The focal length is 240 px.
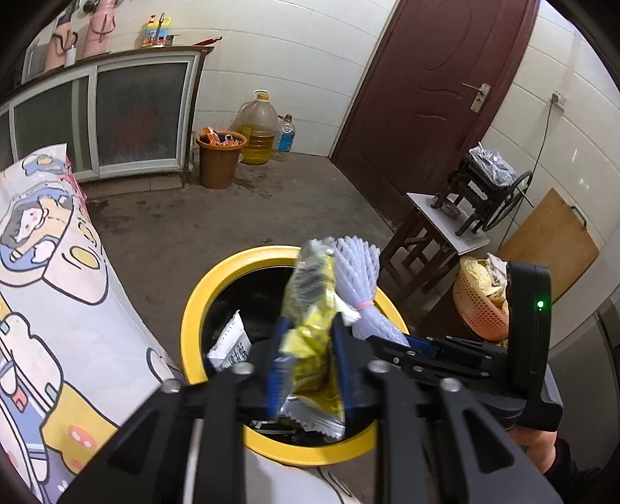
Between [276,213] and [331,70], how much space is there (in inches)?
47.25

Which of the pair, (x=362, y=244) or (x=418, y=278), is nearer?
(x=362, y=244)

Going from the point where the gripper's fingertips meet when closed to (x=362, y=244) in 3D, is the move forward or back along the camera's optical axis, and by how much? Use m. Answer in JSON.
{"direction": "forward", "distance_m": 0.111}

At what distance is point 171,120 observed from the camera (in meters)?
0.791

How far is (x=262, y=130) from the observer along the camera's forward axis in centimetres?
132.0

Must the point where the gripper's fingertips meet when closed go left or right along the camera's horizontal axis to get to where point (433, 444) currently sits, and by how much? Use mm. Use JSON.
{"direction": "right", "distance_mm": 39}

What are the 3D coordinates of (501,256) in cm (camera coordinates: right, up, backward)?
(82.0, 3.3, -77.7)

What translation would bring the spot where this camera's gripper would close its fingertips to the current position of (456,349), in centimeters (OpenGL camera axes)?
(12.7, -4.0, -3.8)

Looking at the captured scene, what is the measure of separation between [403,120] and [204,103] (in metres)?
1.279

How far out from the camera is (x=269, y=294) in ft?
1.105

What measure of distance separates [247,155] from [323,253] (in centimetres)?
151.6

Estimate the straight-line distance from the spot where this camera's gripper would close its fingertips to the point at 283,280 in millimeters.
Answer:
208

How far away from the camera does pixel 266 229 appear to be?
1.078 m

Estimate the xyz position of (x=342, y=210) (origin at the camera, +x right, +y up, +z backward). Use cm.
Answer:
(19.5, 32.6, -141.0)

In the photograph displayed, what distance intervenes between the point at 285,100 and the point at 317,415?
1796 millimetres

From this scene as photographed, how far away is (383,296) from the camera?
323 mm

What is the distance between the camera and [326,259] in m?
0.123

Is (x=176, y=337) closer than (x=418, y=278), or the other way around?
(x=176, y=337)

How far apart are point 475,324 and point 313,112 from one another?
171.2 centimetres

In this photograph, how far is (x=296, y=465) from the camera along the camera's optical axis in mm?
143

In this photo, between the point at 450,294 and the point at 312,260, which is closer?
the point at 312,260

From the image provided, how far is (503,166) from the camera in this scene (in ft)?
2.092

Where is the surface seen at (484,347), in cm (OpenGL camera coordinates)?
(15.7, -7.5, -16.3)

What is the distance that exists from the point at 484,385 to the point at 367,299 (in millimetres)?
131

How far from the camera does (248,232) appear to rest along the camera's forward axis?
1031 mm

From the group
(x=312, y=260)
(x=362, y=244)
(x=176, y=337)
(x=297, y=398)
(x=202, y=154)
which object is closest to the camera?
(x=297, y=398)

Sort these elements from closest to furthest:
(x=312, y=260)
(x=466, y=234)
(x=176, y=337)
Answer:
(x=312, y=260) < (x=176, y=337) < (x=466, y=234)
